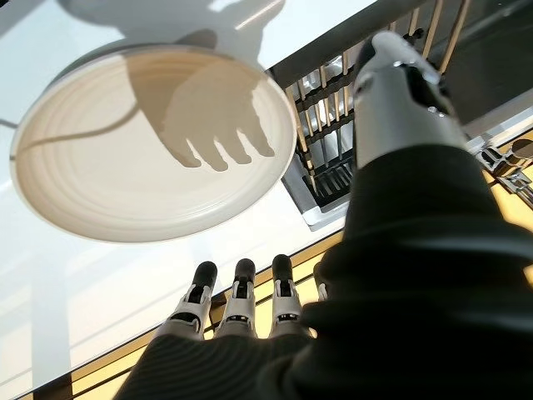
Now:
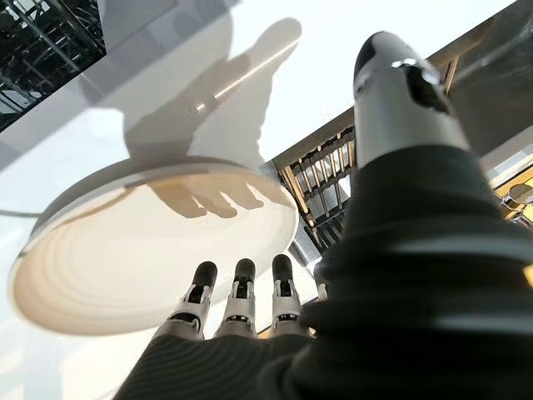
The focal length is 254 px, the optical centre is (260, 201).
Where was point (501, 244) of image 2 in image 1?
on the gripper
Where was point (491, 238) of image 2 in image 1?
on the gripper
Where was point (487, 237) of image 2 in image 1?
on the gripper
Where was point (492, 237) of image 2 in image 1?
on the gripper
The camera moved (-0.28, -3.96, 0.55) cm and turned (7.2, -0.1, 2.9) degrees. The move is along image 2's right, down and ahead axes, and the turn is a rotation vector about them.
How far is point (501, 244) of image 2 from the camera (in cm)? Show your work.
Match in image 1: it moves with the camera, so can't triangulate
Depth ~ 4.3 cm
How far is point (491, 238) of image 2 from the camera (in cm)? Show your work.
Match in image 1: it moves with the camera, so can't triangulate
Depth ~ 4.3 cm
